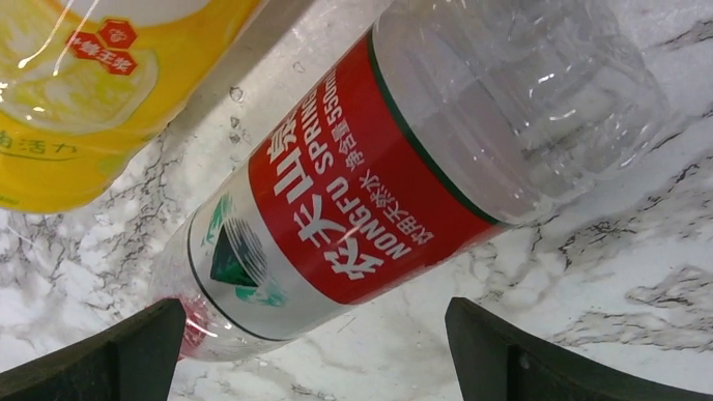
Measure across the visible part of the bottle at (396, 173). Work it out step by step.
Real size: about 5.4 cm
Edge pixels: (340, 59), (440, 261)
Apparent size = sqrt((440 - 340)^2 + (261 - 59)^2) = 225 px
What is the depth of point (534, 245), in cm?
16.7
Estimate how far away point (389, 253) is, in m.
0.111
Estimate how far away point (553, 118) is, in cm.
8.9
